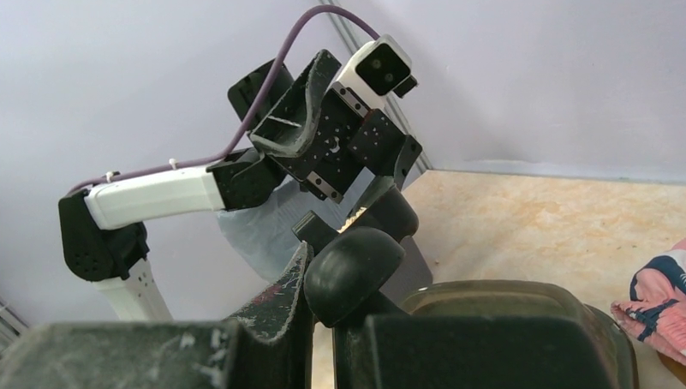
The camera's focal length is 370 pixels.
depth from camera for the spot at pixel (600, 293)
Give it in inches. 17.6 in
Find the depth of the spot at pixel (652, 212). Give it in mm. 507 mm
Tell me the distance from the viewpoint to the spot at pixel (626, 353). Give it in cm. 31.4 cm
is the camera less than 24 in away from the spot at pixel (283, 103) yes
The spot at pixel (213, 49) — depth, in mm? 875 mm
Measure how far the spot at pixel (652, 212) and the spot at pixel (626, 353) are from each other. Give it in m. 0.286 m
